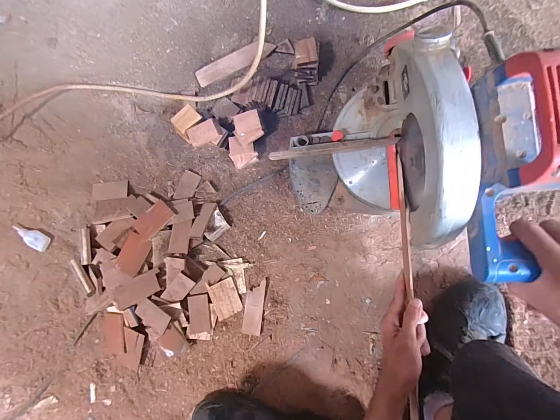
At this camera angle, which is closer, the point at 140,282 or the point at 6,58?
the point at 140,282

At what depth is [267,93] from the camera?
510 millimetres

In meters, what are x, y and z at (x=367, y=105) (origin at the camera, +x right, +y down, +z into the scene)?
(0.152, -0.181, 0.471)

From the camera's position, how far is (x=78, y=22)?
0.569 m

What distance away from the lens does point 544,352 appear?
462mm

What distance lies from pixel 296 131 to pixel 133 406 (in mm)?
637

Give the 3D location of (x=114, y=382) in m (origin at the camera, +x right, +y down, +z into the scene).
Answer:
(-0.333, 0.347, 0.549)

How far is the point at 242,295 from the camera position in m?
0.535

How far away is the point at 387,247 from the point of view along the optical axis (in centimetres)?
50.9

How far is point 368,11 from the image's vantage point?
52.0cm

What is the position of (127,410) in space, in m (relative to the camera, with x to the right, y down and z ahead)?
(-0.305, 0.401, 0.546)

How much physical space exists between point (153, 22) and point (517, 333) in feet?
2.942

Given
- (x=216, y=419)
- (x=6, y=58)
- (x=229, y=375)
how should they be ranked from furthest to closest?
(x=6, y=58), (x=229, y=375), (x=216, y=419)

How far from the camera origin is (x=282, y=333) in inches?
20.56

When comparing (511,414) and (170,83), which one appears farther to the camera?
(170,83)

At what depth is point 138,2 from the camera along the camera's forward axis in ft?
1.812

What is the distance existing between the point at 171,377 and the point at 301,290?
0.316m

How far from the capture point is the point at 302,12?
0.539 m

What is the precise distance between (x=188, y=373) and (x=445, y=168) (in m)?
0.570

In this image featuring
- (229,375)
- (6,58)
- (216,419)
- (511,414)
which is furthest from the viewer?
(6,58)

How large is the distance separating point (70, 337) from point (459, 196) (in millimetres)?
748

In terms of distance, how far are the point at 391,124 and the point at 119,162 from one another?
533mm

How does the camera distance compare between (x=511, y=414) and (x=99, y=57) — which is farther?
(x=99, y=57)
